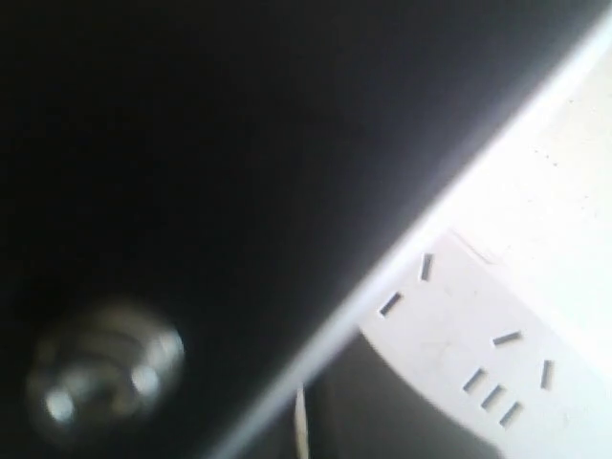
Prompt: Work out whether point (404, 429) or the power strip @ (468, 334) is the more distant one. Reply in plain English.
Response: Probably the power strip @ (468, 334).

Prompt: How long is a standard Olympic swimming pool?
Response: A standard Olympic swimming pool is 50 metres long.

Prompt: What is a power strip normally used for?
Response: Plugging in several electrical devices

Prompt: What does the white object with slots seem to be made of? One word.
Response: Plastic

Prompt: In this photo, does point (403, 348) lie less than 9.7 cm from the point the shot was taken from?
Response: no

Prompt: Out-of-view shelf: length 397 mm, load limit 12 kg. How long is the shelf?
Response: The shelf is 397 mm long.

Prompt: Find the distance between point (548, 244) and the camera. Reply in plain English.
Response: Depth: 14.8 cm.

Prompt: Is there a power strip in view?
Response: Yes, a white power strip is partly visible on the right.

